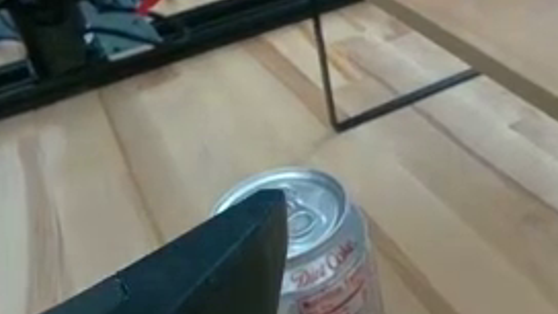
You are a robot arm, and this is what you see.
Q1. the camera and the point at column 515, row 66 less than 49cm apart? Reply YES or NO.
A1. YES.

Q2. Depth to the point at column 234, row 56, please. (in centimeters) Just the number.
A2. 68.5

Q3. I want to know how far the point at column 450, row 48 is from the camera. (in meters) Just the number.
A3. 0.315

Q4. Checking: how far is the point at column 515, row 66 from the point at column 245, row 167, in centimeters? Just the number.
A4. 27.9

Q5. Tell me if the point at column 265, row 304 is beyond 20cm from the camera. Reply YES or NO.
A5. NO.

